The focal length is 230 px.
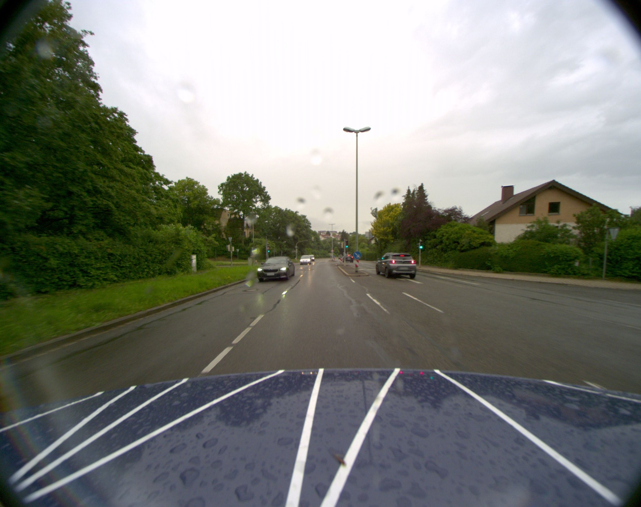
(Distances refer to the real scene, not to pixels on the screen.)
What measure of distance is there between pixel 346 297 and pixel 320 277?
715 centimetres

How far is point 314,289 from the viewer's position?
1069cm

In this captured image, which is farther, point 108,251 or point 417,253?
point 417,253

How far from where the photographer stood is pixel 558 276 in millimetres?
13852

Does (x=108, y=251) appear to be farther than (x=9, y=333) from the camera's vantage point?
Yes

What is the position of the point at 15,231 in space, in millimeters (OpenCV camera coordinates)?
(-7076, -573, 5208)

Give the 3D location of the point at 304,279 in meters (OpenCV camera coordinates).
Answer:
(-1.17, 1.54, 15.04)

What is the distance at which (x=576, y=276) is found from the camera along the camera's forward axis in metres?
13.3

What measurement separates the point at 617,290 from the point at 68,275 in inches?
982

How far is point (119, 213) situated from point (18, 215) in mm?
8545

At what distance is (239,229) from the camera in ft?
202

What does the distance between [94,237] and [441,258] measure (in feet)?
84.3

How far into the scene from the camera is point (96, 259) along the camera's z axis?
9.90 metres

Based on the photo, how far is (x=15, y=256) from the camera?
23.6 ft

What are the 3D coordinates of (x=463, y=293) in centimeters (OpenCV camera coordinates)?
(571, 152, 904)

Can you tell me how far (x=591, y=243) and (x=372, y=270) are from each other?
15.1 metres

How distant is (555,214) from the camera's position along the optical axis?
24305mm

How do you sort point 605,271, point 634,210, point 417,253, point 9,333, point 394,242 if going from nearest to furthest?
point 9,333 → point 605,271 → point 417,253 → point 394,242 → point 634,210

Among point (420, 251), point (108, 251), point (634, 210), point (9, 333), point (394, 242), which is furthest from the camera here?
point (634, 210)

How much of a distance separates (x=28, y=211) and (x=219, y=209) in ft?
179

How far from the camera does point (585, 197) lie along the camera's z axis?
22942mm

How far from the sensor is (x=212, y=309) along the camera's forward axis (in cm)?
725

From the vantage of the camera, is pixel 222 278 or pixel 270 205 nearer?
pixel 222 278
